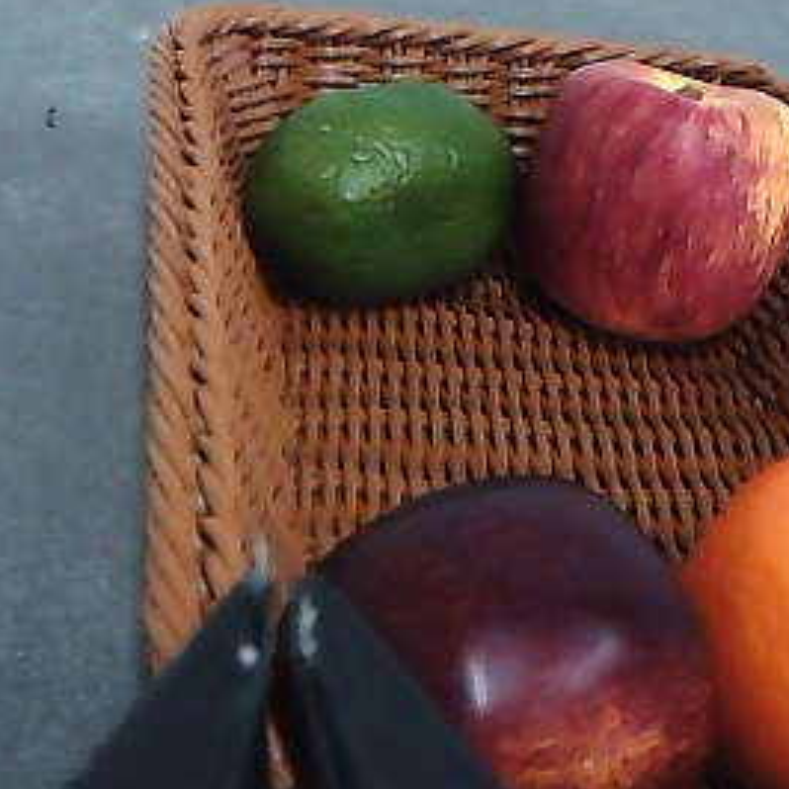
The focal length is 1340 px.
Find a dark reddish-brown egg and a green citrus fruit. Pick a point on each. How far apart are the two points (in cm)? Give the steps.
Dark reddish-brown egg: at (553, 654), depth: about 19.5 cm
Green citrus fruit: at (381, 191), depth: about 33.5 cm
Gap in the image plane: about 7.9 cm
Depth gap = 33.5 - 19.5 = 14.0 cm
Total distance = sqrt(gap in the image plane^2 + depth gap^2) = sqrt(7.9^2 + 14.0^2) = 16.1 cm
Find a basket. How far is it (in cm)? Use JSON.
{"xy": [493, 401], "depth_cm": 34.1}
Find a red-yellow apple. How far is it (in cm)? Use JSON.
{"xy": [665, 197], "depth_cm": 33.3}
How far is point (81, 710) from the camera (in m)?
0.257
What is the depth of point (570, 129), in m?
0.349
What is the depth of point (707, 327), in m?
0.350
